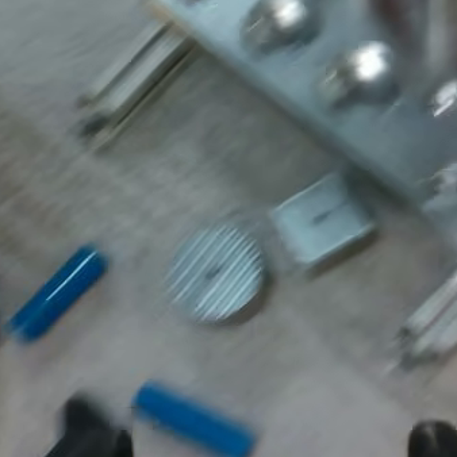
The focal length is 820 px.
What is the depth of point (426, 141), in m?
0.386
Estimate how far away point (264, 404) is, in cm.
42.7
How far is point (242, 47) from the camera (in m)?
0.421
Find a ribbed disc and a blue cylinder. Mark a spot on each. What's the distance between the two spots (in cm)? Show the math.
Ribbed disc: at (215, 279), depth: about 42.2 cm
Blue cylinder: at (80, 272), depth: about 45.4 cm
Difference in the image plane: about 7.5 cm
Depth difference = 45.4 - 42.2 = 3.2 cm
Total distance = sqrt(difference in the image plane^2 + depth difference^2) = sqrt(7.5^2 + 3.2^2) = 8.2 cm
